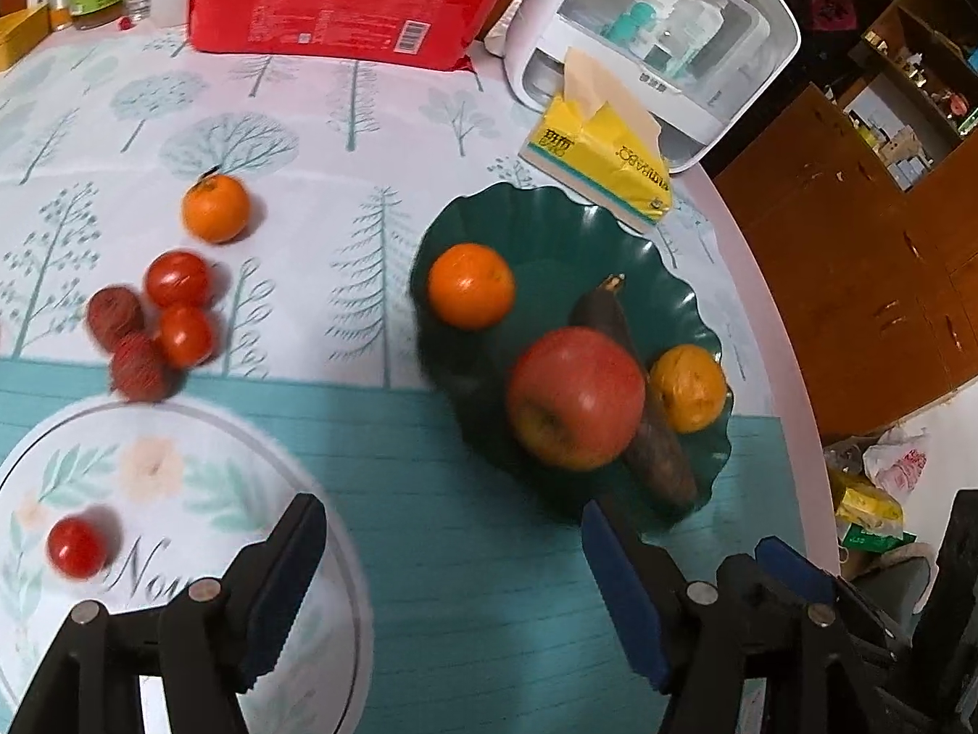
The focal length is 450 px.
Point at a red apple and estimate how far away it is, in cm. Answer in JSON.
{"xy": [575, 397], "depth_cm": 18.3}
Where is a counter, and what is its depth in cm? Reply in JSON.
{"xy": [466, 593], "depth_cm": 19.2}
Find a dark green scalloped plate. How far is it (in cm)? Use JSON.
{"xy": [684, 303], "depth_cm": 30.9}
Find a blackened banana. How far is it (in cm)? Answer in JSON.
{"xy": [658, 448], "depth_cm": 22.2}
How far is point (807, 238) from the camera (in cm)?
128.0
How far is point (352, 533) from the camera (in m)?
0.186
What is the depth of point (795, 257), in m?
1.345
